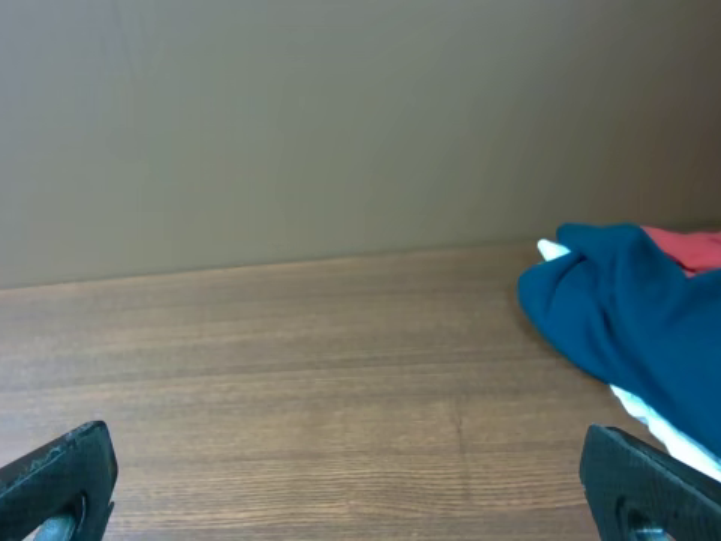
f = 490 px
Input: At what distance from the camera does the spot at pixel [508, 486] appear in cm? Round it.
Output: Approximately 30 centimeters
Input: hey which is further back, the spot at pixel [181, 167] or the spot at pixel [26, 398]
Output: The spot at pixel [181, 167]
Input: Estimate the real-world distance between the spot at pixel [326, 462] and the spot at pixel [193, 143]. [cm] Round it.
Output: Approximately 40 centimeters
